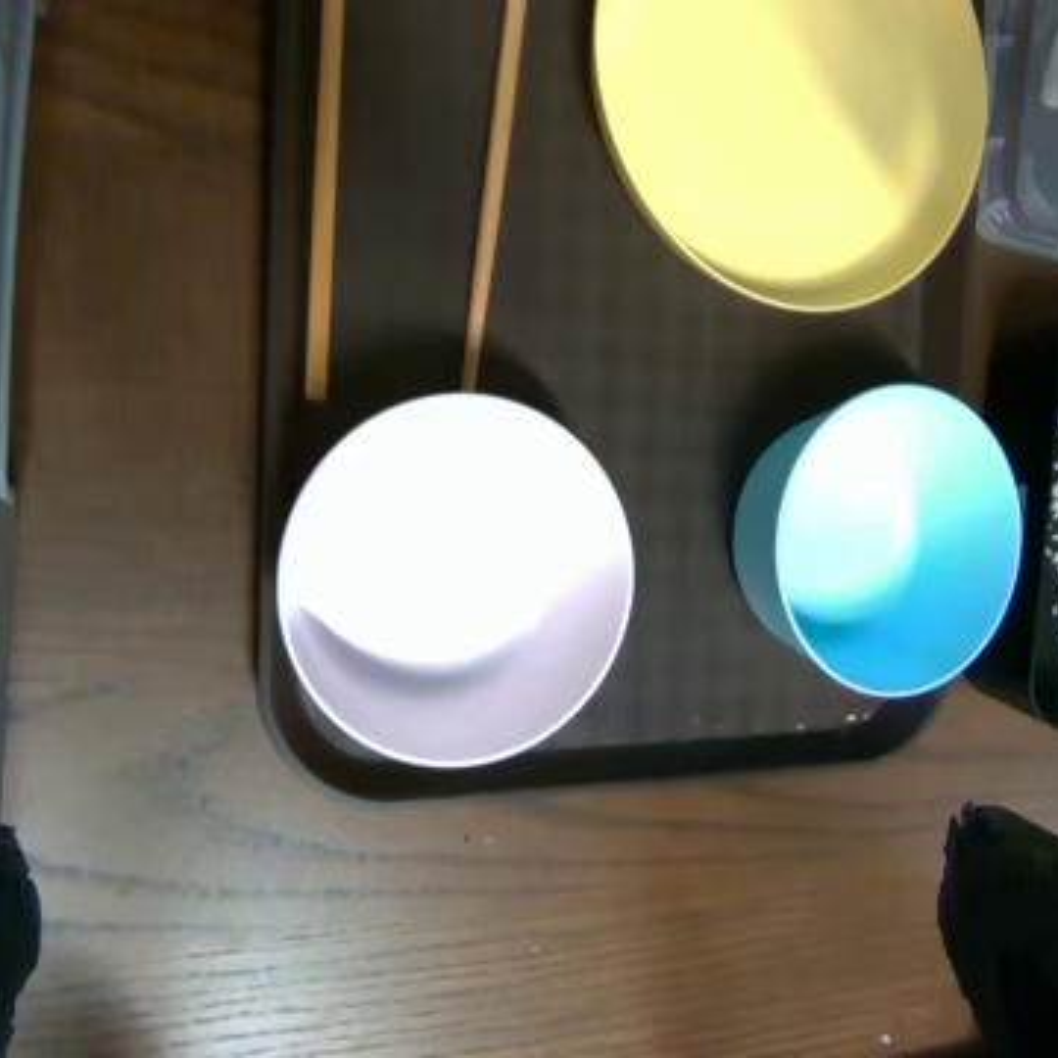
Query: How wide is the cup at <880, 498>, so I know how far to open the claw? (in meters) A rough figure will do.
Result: 0.11
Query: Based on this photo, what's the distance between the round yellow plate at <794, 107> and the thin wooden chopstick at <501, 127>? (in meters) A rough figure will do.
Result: 0.13
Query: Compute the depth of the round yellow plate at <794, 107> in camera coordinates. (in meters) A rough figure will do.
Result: 0.39
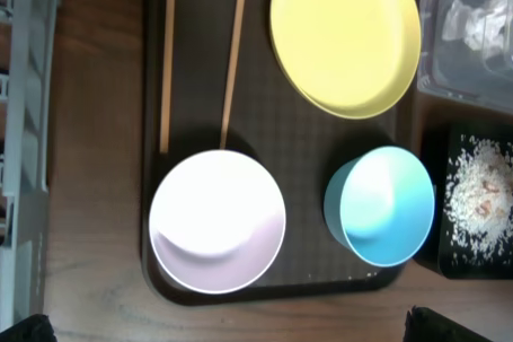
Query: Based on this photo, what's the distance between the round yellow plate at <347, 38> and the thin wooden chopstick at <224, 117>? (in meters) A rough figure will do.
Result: 0.17
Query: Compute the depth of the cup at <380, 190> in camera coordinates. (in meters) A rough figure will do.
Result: 0.40
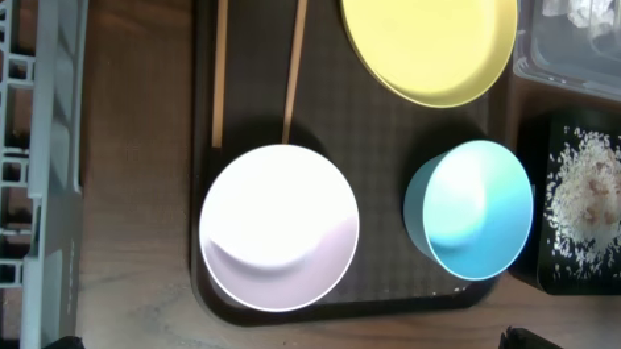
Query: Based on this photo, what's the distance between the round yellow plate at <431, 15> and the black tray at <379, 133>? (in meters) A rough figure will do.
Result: 0.12
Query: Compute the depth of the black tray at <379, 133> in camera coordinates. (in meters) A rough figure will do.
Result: 0.38
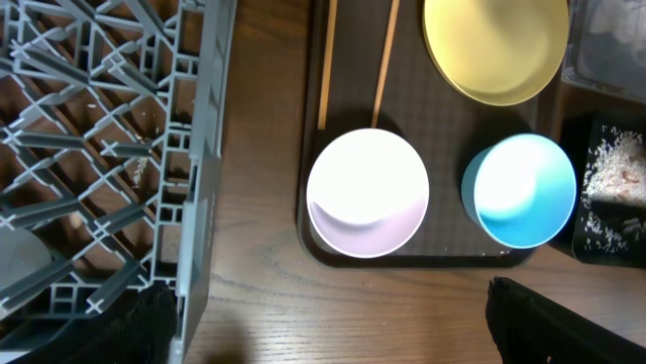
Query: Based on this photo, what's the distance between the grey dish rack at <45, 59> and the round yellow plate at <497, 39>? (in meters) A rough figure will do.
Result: 0.43
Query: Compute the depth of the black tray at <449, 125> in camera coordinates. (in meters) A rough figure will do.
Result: 0.37
